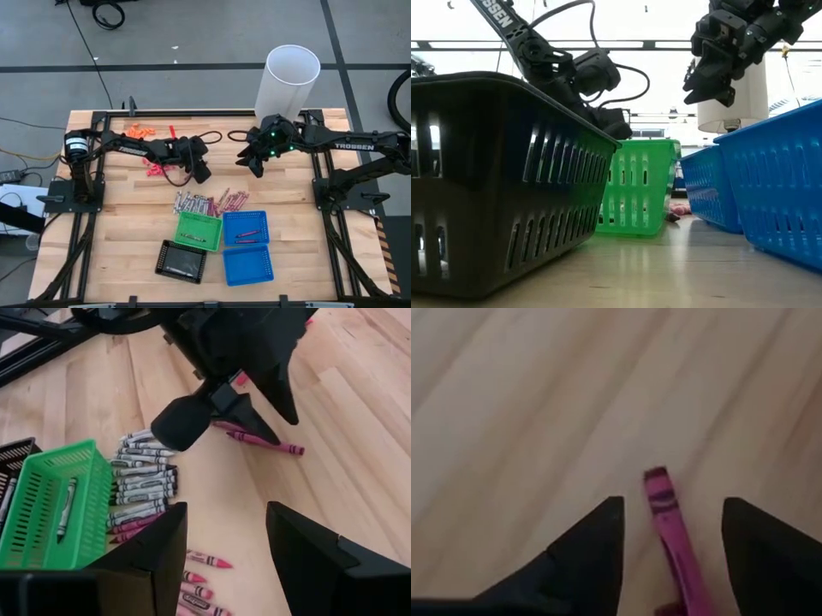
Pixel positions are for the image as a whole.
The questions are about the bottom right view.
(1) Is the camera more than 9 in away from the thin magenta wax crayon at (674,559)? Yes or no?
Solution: no
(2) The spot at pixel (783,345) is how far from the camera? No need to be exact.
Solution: 15 cm
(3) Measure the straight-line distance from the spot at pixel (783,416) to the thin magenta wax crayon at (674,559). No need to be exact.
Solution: 6 cm
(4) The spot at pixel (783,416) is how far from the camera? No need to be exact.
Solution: 14 cm
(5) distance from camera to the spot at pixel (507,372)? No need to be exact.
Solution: 15 cm
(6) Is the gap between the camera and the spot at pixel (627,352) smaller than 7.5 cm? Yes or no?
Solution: no
